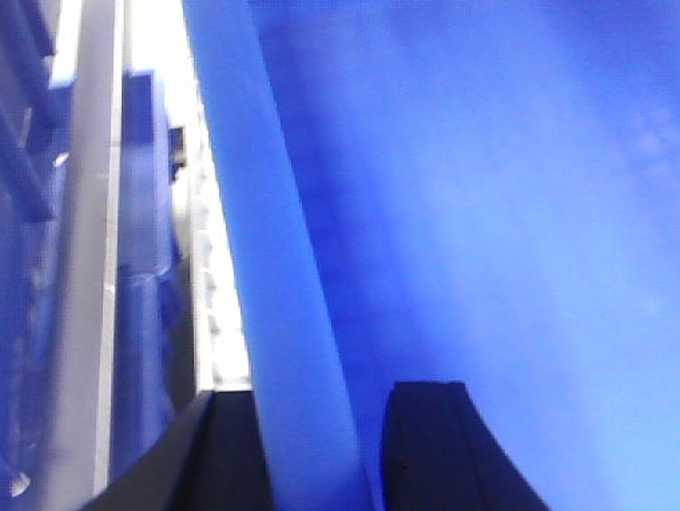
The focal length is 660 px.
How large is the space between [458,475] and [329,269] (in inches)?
8.00

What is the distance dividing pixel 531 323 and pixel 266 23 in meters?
0.20

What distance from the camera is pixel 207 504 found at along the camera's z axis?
8.9cm

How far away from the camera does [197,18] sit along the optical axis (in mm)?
167

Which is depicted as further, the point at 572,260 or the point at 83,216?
the point at 83,216

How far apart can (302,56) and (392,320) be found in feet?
0.48

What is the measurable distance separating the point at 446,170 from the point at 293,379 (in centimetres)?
21.8

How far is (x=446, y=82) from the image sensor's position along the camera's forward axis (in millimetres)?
334

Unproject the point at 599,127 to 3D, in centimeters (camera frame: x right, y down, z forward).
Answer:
(12.7, -6.3, 32.7)

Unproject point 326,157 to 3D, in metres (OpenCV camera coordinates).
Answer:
(-0.006, -0.047, 0.313)

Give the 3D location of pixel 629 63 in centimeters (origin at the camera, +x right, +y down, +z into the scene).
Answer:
(14.9, -9.9, 34.3)

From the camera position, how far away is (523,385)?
27.7 cm

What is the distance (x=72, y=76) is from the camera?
0.46 m

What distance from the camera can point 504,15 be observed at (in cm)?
35.1

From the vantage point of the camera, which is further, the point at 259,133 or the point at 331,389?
the point at 259,133

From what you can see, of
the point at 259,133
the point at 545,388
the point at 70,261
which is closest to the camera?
the point at 259,133

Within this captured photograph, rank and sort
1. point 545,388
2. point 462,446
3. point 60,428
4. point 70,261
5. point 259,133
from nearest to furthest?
point 462,446 < point 259,133 < point 545,388 < point 60,428 < point 70,261

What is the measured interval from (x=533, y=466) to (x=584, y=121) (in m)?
0.17

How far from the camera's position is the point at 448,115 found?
326 mm

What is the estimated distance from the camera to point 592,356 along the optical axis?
28.3cm

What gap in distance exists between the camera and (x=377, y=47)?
34.0 centimetres

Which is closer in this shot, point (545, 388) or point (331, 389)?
point (331, 389)

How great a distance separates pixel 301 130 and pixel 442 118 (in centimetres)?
7.0
